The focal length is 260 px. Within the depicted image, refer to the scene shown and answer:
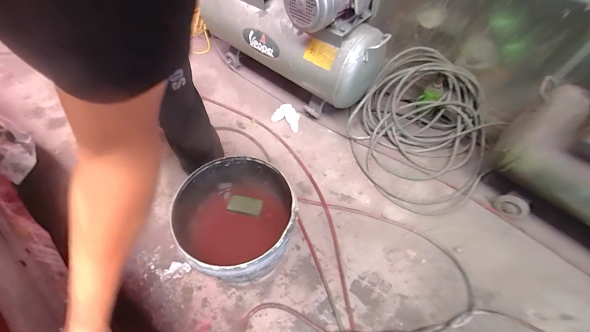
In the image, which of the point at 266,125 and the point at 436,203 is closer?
the point at 436,203

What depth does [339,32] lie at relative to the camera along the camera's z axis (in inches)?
37.05

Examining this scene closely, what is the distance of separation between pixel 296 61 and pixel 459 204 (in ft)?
2.85

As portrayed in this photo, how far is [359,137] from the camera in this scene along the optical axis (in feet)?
3.99

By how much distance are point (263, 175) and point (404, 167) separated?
0.67 metres

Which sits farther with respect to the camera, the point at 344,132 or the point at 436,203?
the point at 344,132

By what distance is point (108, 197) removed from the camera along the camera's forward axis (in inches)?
11.86

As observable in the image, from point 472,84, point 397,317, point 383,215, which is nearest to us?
point 397,317

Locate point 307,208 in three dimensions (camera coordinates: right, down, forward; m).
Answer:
(0.047, 0.165, 1.015)

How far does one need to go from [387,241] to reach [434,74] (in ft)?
2.34

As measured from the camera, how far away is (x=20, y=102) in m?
1.30

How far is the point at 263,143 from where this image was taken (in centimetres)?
121.3

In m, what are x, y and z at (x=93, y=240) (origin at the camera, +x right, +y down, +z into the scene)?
(-0.243, 0.090, 0.316)

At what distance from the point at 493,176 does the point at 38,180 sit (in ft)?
6.25

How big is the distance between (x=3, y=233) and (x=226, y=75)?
3.738 feet

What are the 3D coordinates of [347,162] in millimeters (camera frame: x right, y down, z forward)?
(233, -14, 1154)

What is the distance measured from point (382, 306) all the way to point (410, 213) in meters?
0.36

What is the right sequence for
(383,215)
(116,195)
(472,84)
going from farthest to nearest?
(472,84) → (383,215) → (116,195)

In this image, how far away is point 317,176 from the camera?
3.621ft

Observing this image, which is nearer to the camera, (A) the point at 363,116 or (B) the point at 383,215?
(B) the point at 383,215

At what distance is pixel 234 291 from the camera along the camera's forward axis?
33.78 inches

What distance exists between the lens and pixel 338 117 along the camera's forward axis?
1277mm

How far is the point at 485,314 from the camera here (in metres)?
0.87
